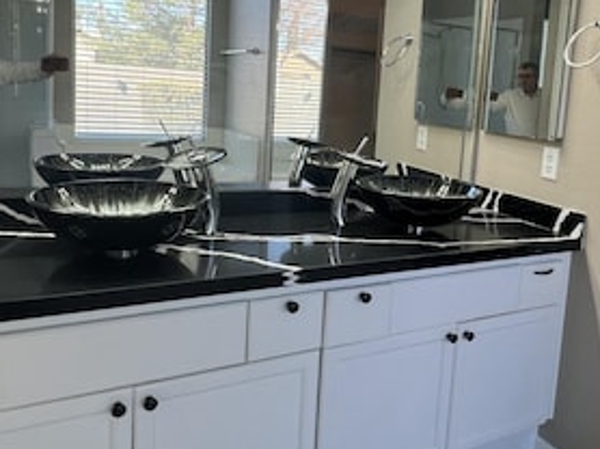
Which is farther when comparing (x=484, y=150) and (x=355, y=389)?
(x=484, y=150)

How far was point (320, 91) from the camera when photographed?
2265mm

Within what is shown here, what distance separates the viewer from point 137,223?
4.80 feet

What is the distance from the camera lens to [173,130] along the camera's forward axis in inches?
79.2

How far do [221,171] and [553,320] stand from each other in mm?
1276

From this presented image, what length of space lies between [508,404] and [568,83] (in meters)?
1.14

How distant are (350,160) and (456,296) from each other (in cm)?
60

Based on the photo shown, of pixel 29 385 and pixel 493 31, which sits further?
pixel 493 31

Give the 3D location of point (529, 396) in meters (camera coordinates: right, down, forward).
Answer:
(0.83, 0.60, 2.10)

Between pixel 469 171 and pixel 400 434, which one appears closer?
pixel 400 434

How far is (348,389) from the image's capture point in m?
1.75

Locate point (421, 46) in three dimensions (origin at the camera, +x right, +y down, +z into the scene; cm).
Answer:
(52, -75, 238)

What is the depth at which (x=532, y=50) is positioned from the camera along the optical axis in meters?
2.12

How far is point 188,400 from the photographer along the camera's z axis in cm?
153

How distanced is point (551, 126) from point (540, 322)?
699mm

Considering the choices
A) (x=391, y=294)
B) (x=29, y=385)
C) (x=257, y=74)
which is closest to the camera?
(x=29, y=385)

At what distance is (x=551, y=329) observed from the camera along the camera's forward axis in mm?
2055

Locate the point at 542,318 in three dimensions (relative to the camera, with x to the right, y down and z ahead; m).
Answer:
(0.86, 0.32, 2.03)

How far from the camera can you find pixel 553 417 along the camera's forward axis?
2203 mm

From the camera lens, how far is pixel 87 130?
1923 mm

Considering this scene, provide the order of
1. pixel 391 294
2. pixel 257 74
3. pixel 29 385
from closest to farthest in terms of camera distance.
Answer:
pixel 29 385, pixel 391 294, pixel 257 74

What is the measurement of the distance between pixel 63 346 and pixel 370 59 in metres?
1.54

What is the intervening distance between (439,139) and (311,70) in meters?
0.64
